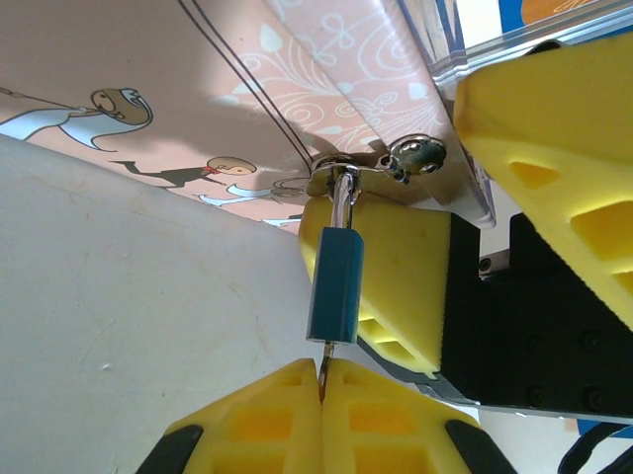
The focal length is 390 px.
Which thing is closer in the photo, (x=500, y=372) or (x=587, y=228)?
(x=587, y=228)

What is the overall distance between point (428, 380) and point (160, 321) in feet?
0.29

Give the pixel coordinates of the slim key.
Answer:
(325,352)

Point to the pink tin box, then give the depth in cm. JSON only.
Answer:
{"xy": [298, 89], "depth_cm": 7.5}

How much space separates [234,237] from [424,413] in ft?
0.33

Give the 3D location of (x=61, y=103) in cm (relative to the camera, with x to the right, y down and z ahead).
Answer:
(-5.1, -2.7, 7.7)

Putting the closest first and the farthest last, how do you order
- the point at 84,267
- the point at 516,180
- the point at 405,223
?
the point at 516,180 < the point at 84,267 < the point at 405,223

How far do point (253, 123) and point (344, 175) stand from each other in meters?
0.03

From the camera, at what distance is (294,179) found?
4.62 inches

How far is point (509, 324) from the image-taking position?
0.13 m

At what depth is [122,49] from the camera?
6.4 centimetres

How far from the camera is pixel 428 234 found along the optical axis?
123 mm

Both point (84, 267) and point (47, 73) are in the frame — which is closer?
point (47, 73)

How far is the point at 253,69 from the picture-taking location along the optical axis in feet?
0.23

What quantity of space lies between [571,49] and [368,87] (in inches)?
1.30

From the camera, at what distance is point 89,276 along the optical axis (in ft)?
0.32

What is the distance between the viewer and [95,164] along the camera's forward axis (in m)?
0.10

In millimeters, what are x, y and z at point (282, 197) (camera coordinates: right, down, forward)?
(-12, -13, 132)

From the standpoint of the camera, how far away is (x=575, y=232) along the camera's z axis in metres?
0.06

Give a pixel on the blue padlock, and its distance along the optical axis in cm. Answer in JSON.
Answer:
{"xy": [335, 286], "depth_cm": 9.1}
